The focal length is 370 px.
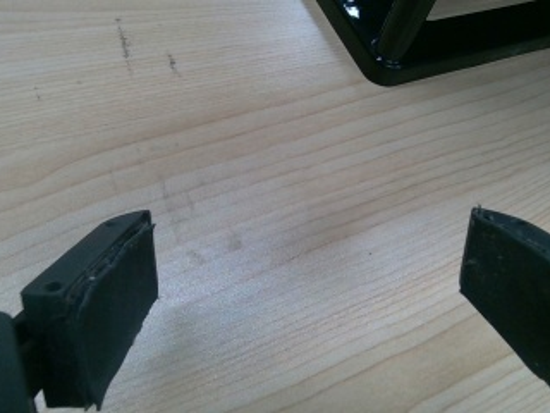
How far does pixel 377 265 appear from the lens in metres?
0.155

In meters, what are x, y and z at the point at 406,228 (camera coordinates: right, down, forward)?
(0.058, 0.009, 0.164)

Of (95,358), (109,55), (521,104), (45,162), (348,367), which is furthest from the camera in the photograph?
(521,104)

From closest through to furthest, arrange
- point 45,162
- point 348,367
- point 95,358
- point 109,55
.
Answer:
point 95,358
point 348,367
point 45,162
point 109,55

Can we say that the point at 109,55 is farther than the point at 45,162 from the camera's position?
Yes

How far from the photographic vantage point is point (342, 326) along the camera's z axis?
0.142m

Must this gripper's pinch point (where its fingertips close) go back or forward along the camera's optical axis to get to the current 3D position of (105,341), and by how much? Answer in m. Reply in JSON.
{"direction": "back", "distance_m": 0.043}

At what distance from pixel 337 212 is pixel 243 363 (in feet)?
0.239

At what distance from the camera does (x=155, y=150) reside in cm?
16.5

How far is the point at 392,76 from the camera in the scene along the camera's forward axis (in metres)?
0.194

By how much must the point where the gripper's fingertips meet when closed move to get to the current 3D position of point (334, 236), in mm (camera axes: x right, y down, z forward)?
(17, 5, 44)

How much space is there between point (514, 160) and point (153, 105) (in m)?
0.181

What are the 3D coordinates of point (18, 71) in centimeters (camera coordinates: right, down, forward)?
(-12.2, -6.4, 17.4)

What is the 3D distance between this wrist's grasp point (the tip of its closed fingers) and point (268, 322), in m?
0.045

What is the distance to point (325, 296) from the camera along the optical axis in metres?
0.146

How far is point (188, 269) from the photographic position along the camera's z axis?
144 millimetres

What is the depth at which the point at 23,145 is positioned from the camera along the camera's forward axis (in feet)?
0.519

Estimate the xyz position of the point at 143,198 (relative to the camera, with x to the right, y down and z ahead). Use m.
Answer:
(-0.055, -0.003, 0.155)

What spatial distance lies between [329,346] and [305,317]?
0.044 feet

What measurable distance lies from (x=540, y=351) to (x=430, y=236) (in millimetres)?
92

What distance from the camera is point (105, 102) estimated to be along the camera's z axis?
173 mm

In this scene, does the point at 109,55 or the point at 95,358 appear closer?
the point at 95,358

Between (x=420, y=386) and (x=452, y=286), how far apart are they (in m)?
0.043

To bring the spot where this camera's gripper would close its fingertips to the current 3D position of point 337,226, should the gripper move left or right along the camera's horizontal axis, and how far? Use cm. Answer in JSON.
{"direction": "right", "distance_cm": 1.9}

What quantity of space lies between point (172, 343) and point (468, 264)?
0.326ft

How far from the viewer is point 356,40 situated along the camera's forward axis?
19.8 cm

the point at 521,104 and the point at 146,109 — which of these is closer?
the point at 146,109
